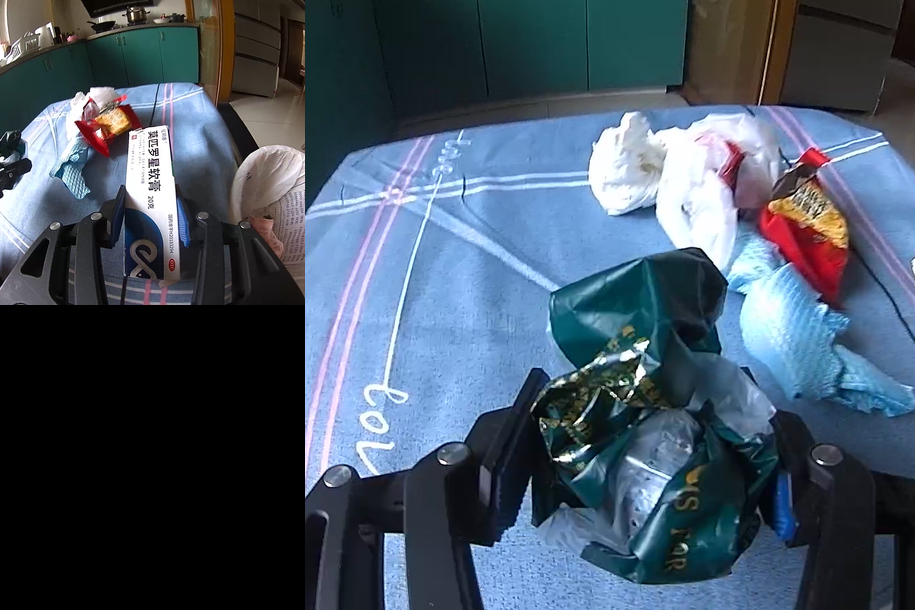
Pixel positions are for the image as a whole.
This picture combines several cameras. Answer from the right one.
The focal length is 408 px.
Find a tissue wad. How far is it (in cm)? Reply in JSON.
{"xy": [622, 167], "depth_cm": 23.0}
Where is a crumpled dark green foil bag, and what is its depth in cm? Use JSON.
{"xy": [647, 418], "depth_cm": 8.5}
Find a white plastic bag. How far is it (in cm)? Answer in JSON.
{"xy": [706, 187], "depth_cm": 19.9}
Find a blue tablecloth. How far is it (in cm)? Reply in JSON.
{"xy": [444, 273], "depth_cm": 21.9}
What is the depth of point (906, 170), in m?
0.29
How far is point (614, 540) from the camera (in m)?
0.07
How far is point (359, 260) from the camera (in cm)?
22.3
